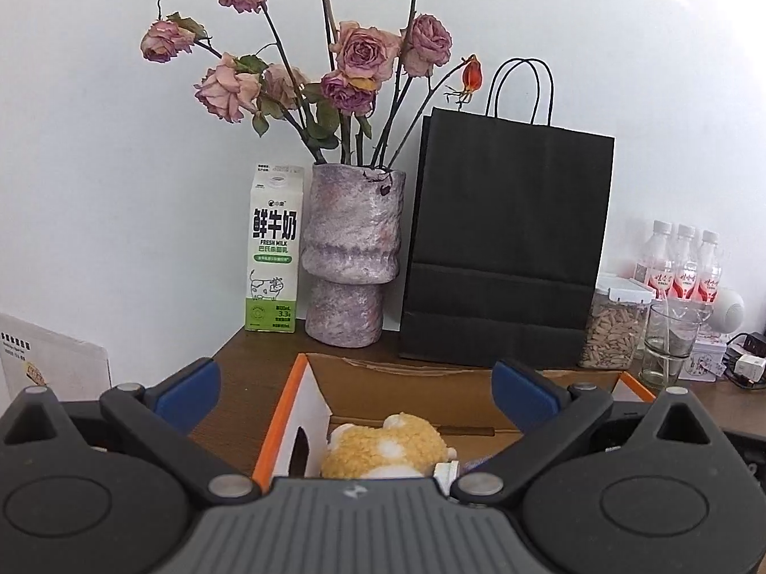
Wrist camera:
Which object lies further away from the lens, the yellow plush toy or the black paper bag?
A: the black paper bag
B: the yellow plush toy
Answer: A
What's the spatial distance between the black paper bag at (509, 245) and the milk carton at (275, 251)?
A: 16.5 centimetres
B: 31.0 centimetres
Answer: B
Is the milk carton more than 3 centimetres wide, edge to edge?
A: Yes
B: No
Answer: A
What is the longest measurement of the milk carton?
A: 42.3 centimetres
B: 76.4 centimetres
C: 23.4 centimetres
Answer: C
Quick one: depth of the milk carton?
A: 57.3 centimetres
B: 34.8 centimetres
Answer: A
